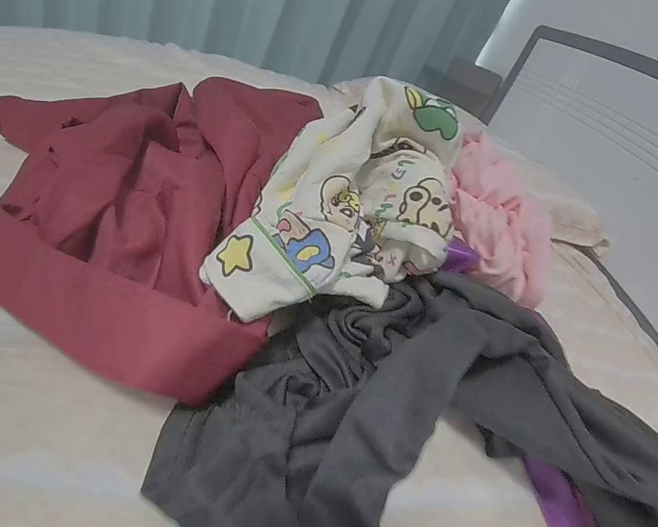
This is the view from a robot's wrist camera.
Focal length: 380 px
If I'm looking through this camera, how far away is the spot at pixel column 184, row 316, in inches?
6.1 in.
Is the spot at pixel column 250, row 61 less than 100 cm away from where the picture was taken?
No.
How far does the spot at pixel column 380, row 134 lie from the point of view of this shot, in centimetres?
24.1 cm.
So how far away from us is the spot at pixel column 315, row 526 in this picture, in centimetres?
11.8 cm.
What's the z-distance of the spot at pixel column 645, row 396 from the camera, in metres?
0.383 m.
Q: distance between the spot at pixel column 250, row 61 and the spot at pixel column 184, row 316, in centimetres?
140.2 cm.
